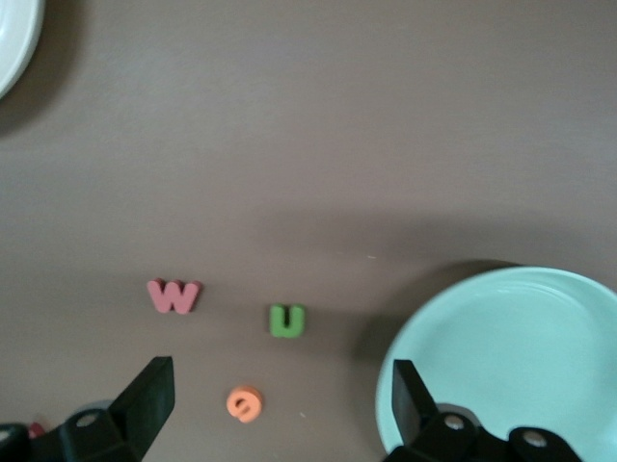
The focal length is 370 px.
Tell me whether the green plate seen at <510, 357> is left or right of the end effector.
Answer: Right
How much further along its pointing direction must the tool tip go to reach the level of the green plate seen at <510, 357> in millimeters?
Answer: ~109mm
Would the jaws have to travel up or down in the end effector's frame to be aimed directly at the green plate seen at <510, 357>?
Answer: Down
